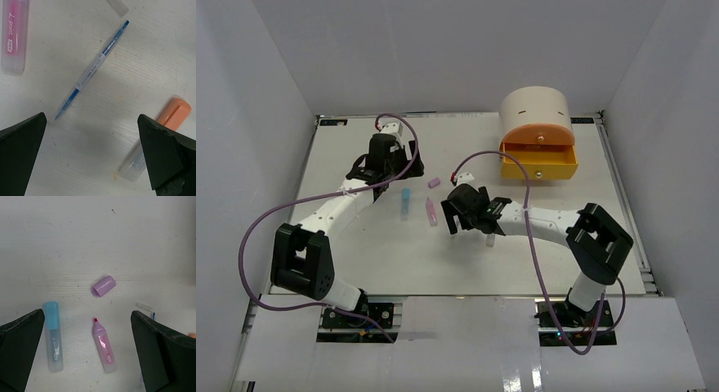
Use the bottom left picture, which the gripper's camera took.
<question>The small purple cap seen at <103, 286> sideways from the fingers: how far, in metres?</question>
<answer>It's 0.024 metres right.</answer>
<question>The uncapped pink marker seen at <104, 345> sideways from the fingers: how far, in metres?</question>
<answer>It's 0.026 metres right.</answer>
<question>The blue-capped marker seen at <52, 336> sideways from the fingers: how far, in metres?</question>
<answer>It's 0.061 metres left.</answer>
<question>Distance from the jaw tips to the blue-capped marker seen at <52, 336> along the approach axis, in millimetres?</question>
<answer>Roughly 34 millimetres ahead of the tips.</answer>
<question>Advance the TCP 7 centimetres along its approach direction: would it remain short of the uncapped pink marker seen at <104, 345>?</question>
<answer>No</answer>
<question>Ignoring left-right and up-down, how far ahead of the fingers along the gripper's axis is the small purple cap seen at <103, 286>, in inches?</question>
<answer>Looks like 4.4 inches.</answer>
